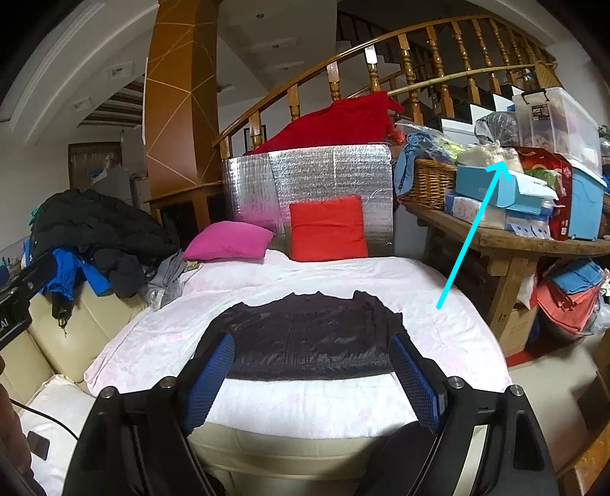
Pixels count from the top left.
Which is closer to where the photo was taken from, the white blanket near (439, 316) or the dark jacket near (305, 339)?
dark jacket
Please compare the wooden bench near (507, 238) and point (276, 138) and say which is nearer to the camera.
wooden bench near (507, 238)
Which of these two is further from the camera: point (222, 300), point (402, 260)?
point (402, 260)
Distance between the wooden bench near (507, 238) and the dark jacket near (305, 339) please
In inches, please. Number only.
24.8
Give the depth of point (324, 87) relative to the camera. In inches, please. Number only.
129.5
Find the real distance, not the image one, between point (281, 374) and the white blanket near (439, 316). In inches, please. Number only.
18.4
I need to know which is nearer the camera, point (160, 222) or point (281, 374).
point (281, 374)
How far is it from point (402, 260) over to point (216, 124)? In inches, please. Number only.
54.5
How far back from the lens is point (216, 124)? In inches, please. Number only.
48.4
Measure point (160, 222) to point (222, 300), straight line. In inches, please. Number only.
29.3
